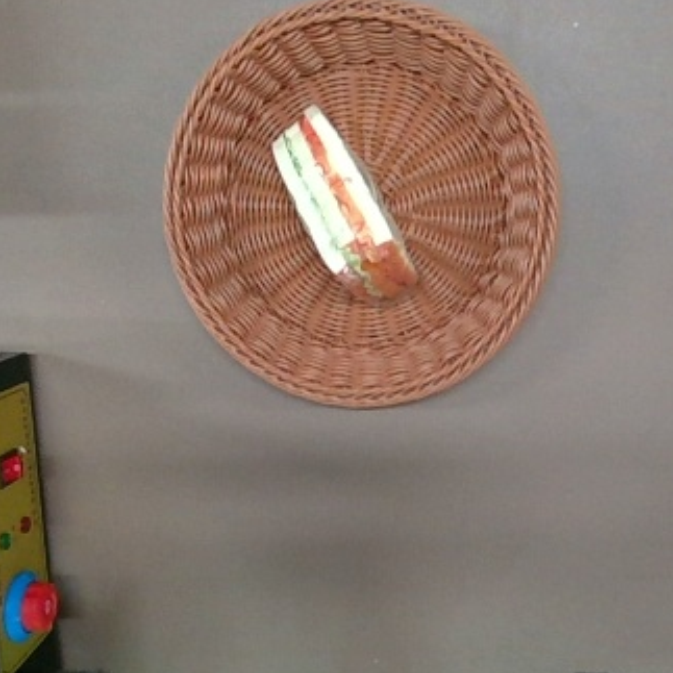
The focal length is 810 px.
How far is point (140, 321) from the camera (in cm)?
67.6
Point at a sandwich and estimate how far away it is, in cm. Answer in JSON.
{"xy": [342, 201], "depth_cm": 54.7}
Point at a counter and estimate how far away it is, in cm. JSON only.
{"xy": [355, 542], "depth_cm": 72.1}
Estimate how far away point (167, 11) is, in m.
0.616
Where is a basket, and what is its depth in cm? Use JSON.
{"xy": [230, 294], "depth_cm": 63.9}
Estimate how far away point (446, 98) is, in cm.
61.3
